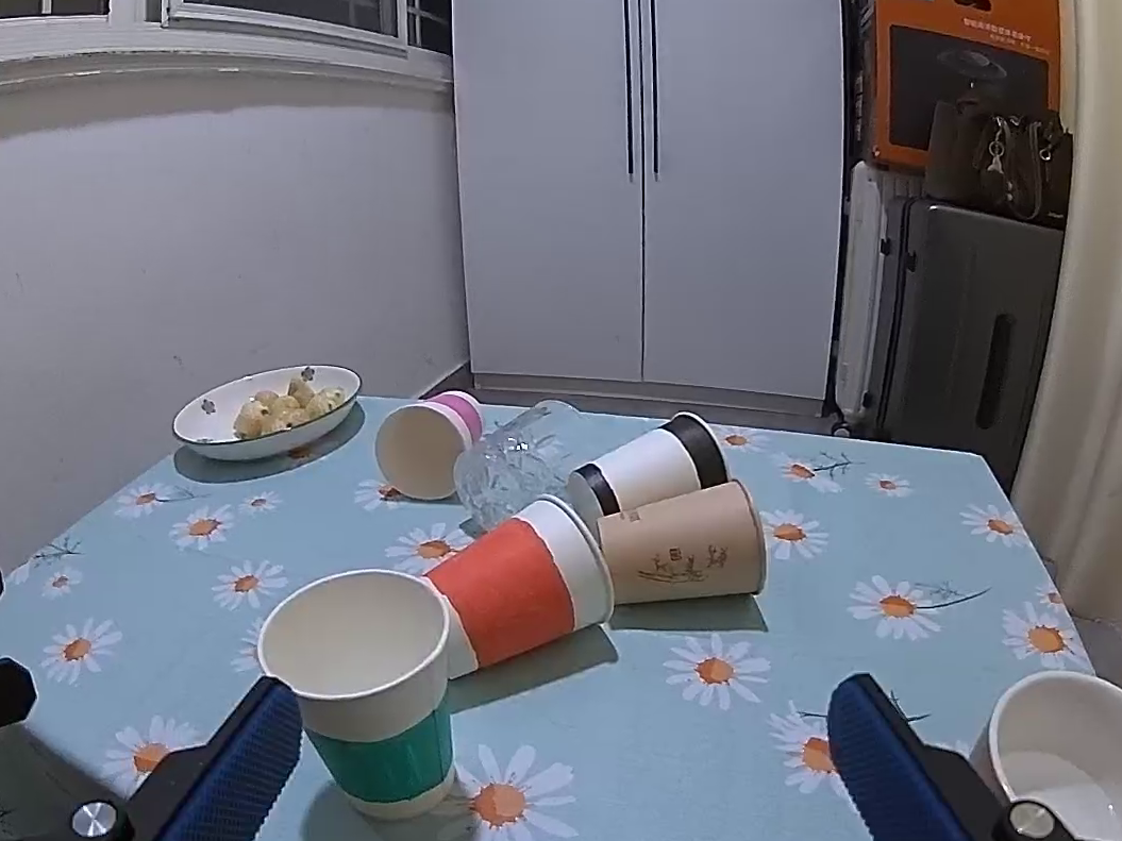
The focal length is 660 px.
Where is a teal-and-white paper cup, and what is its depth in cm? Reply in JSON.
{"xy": [357, 645], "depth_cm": 26.1}
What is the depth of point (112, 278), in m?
0.719
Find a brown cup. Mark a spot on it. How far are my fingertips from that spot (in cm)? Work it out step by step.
Where the fingertips would meet: at (565, 685), depth ≈ 12.9 cm
Brown cup: at (695, 544), depth ≈ 35.0 cm
Forward = object depth − fingertip depth = 35.0 − 12.9 = 22.1 cm
Right of the fingertips ≈ 7.2 cm
Down from the fingertips ≈ -1.5 cm
Straight-line distance = √(forward² + right² + down²) = √(22.1² + 7.2² + (-1.5)²) = 23.3 cm
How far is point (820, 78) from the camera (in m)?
1.236
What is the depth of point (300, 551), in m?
0.443
